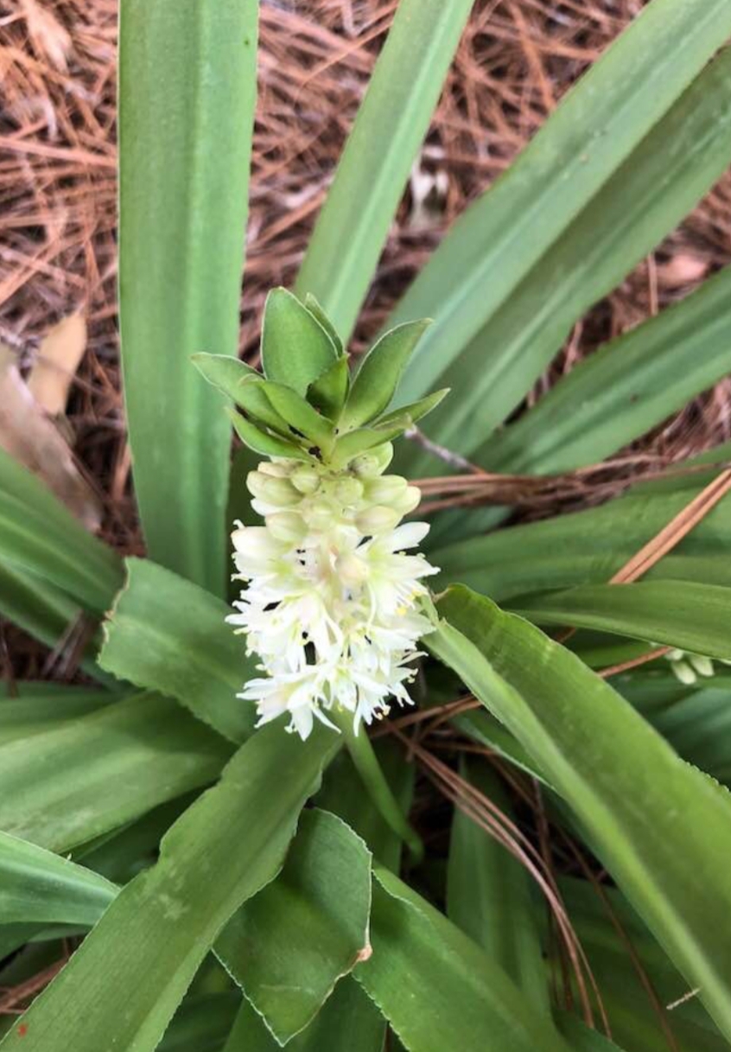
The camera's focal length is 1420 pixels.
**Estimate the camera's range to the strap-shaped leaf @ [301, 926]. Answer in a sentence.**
It's 0.579 m away.

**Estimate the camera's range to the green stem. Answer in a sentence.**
It's 0.645 m away.

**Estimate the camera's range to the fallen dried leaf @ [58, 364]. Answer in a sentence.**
It's 0.864 m away.

